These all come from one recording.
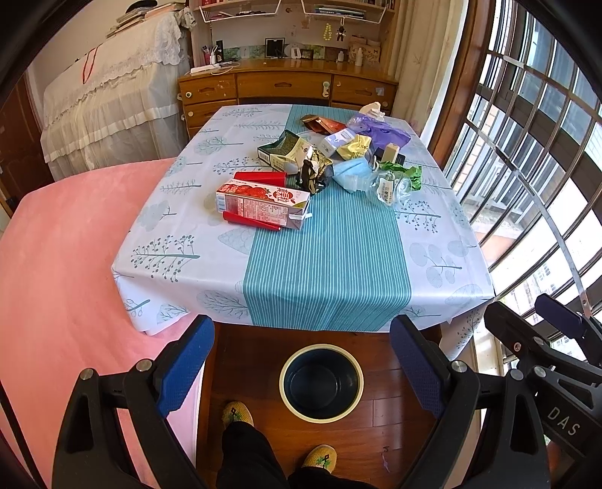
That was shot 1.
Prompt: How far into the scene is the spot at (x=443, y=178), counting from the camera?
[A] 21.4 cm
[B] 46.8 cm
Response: [B]

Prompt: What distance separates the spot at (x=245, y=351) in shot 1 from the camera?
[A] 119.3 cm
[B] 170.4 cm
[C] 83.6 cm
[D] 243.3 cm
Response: [C]

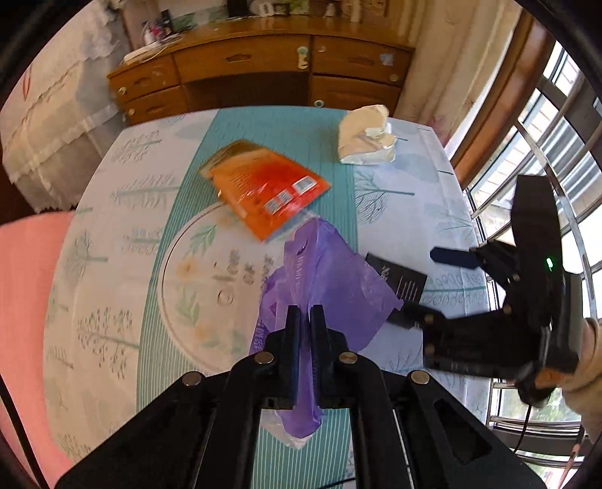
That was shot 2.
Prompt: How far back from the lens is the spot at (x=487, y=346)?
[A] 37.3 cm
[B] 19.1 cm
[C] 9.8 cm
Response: [C]

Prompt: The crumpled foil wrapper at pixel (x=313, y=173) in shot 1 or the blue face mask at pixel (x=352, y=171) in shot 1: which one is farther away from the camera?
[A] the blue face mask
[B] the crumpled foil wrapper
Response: [A]

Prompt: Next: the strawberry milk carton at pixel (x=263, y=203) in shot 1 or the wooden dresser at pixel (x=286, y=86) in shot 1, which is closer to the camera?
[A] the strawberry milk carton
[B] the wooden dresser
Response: [A]

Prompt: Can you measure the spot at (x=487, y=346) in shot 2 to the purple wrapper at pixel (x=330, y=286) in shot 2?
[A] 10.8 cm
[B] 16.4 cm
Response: [A]

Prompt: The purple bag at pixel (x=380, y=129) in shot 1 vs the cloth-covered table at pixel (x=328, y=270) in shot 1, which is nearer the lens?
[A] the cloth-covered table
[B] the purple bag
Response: [A]

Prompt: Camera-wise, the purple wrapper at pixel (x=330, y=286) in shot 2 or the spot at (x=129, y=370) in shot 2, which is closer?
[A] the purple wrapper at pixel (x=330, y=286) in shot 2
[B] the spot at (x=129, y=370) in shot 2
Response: [A]

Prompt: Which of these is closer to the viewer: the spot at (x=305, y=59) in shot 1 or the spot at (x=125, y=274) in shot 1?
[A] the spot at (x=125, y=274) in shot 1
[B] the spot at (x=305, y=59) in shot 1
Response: [A]

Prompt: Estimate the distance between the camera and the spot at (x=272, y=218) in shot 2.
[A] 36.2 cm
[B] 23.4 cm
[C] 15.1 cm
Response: [B]

